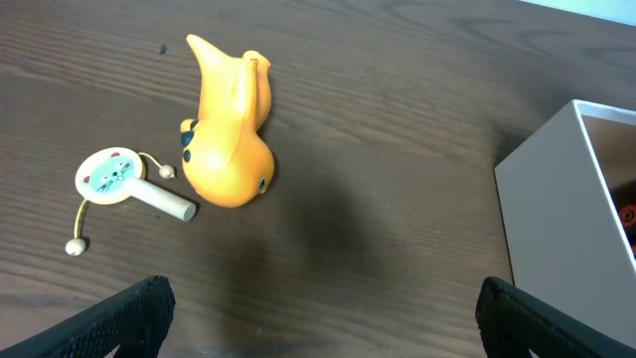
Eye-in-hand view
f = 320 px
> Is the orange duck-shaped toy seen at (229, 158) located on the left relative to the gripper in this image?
Yes.
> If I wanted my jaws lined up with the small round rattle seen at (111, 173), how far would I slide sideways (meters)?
0.169 meters left.
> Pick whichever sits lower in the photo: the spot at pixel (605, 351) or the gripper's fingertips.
The spot at pixel (605, 351).
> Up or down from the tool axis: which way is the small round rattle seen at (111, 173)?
Down.
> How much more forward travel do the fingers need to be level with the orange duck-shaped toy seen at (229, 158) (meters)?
0.133 meters.
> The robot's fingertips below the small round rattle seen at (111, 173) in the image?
Yes.
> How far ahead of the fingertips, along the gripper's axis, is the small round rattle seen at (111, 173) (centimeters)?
16.4 centimeters.
